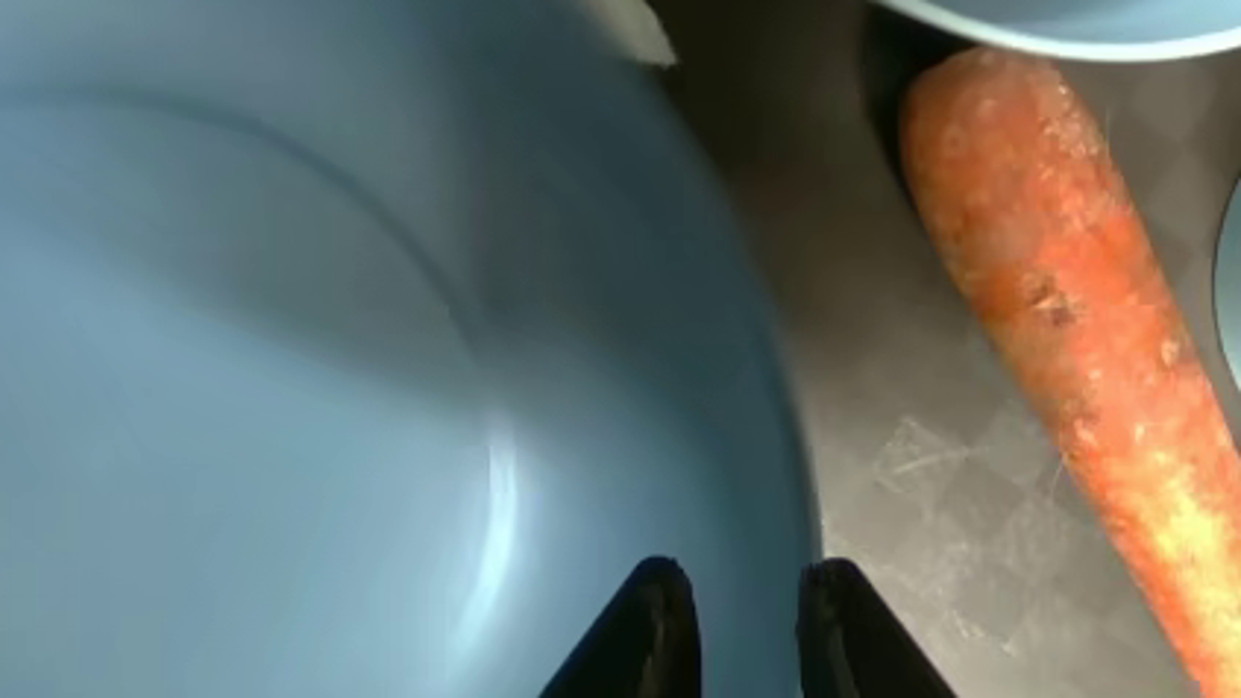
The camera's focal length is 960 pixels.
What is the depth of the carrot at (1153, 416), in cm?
13.9
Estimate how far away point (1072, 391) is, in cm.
13.9
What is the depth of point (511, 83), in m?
0.139
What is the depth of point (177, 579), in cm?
14.9
